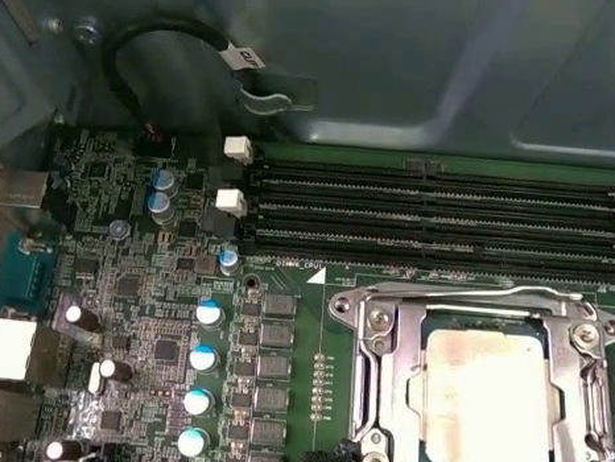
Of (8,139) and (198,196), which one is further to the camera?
(198,196)

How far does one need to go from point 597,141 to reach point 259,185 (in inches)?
4.88

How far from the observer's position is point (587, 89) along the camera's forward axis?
0.17 m

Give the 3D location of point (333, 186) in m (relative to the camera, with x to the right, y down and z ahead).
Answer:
(0.009, -0.016, 0.197)

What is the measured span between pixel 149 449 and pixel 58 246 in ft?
0.26

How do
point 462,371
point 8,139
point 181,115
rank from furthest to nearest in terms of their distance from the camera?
point 181,115 → point 462,371 → point 8,139

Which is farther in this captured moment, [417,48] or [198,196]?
[198,196]

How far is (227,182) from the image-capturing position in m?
0.18

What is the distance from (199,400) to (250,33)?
0.11 m

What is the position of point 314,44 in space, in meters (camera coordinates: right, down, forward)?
(0.002, -0.056, 0.160)

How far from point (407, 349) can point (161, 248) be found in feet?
0.30

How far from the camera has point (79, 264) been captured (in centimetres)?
18.4

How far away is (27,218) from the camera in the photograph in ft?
0.57

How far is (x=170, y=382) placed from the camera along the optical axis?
170mm

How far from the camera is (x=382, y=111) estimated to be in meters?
0.19

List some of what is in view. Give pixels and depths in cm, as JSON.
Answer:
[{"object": "green motherboard", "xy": [139, 326], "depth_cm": 17.7}, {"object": "cpu", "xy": [487, 400], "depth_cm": 16.5}]

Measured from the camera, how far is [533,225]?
19.4 centimetres

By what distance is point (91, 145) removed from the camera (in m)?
0.20
